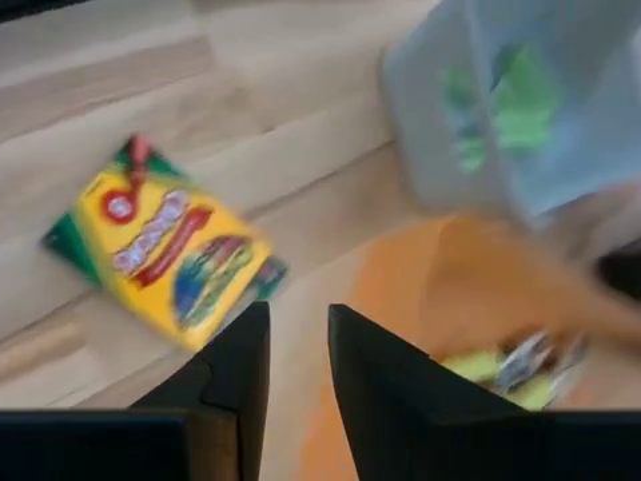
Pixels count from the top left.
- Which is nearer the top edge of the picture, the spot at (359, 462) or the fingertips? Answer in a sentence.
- The fingertips are closer to the top edge than the spot at (359, 462).
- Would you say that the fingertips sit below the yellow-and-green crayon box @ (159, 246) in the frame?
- Yes.
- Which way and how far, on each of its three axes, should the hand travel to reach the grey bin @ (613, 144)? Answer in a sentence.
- To bring the fingertips to the grey bin, the gripper must move 25.5 cm right, 1.6 cm up and 23.2 cm forward.
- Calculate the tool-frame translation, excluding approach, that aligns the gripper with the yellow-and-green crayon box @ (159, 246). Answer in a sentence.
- The in-plane displacement from the gripper axis to the yellow-and-green crayon box @ (159, 246) amounts to 6.2 cm left and 2.1 cm down.
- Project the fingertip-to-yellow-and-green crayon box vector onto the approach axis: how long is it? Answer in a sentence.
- Measured along the approach axis, the fingertips are short of the yellow-and-green crayon box by 11.1 cm.
